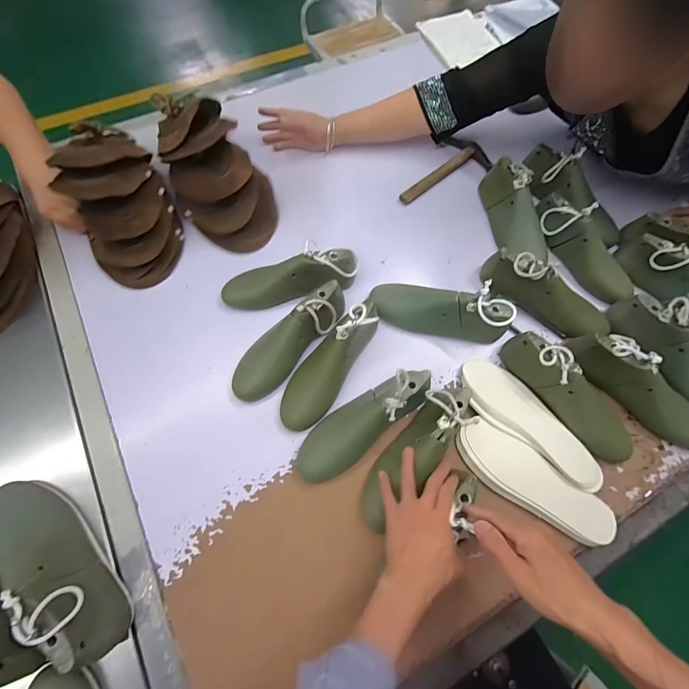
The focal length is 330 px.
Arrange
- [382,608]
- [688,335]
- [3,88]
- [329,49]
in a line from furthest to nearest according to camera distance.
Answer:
[329,49]
[3,88]
[688,335]
[382,608]

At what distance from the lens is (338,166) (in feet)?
2.368

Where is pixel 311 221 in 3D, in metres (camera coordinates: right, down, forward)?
(-0.068, -0.251, 0.676)

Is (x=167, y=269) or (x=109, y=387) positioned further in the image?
(x=167, y=269)

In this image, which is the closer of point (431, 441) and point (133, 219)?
point (431, 441)

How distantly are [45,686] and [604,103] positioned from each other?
3.590 ft

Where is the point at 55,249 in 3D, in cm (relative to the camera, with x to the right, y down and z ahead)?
(-54.4, -17.8, 62.4)

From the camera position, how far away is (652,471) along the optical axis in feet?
1.691

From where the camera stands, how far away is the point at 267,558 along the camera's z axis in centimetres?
49.9

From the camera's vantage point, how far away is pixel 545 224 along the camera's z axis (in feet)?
2.114

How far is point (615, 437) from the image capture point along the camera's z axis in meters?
0.513

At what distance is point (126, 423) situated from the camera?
52.9cm

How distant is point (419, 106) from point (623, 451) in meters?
0.724

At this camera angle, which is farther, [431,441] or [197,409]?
[197,409]

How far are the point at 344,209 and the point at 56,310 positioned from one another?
0.565 m

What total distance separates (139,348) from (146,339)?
0.019 metres

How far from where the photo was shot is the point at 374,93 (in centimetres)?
87.8

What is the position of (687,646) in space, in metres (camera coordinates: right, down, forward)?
(1.122, 0.989, 1.085)

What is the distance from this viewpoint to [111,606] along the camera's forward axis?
41.9 cm

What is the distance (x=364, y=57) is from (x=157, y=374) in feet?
3.029

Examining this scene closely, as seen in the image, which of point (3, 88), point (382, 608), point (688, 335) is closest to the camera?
point (382, 608)

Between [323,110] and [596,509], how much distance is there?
1022 mm

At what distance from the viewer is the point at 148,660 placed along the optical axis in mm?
426
